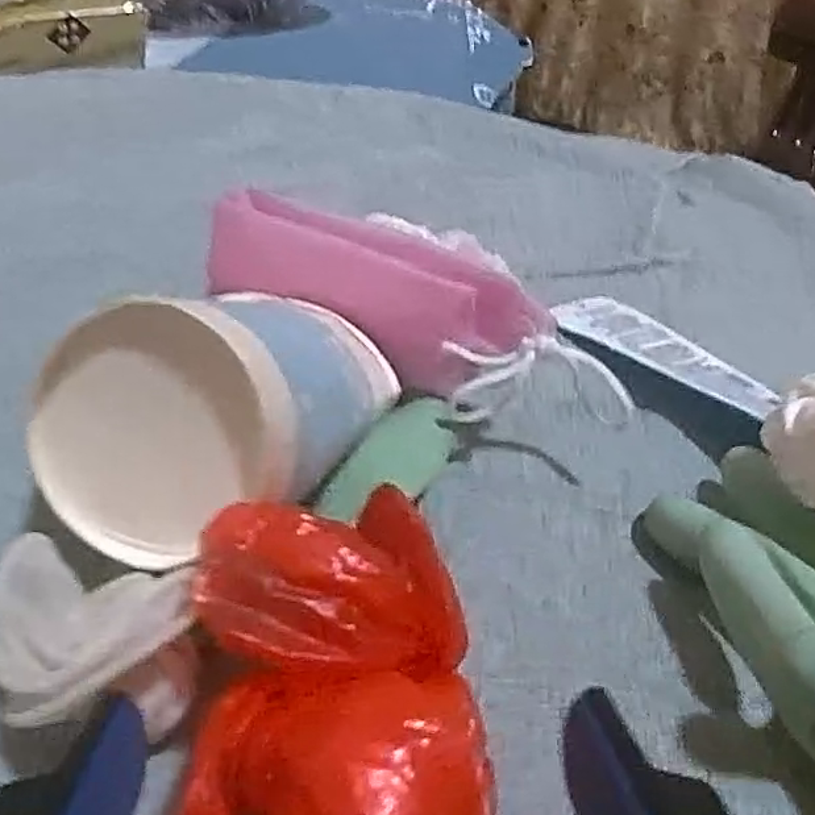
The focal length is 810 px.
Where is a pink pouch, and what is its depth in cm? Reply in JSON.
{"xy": [352, 275], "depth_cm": 19.6}
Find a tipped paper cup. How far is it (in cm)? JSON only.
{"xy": [166, 435], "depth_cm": 14.4}
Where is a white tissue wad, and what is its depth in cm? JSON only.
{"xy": [61, 633], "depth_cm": 13.2}
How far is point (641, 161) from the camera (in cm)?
41.8
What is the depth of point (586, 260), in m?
0.321
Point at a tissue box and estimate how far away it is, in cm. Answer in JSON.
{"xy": [61, 26], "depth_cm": 45.8}
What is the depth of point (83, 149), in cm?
37.4
